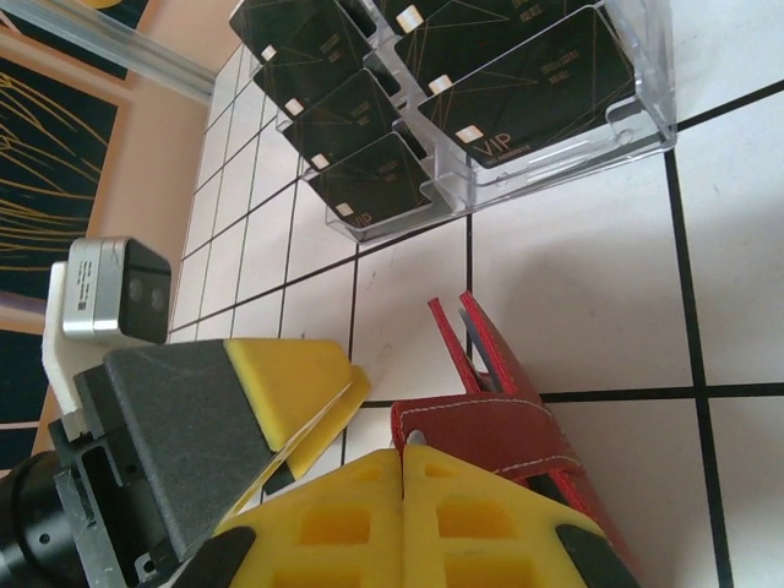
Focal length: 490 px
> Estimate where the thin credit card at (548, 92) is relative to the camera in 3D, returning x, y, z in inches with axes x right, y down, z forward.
(2.5, -3.3, 7.7)
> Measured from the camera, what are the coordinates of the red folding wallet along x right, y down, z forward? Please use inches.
(1.1, 1.3, 4.8)
